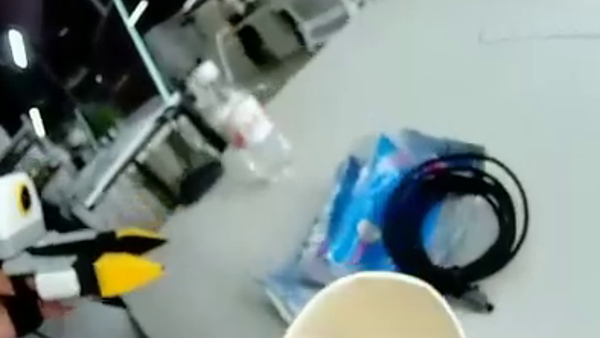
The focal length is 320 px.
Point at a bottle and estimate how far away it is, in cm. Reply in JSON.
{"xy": [233, 110], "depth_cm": 36.7}
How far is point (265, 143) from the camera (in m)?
0.395
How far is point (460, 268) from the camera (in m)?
0.176
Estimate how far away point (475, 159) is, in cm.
21.3
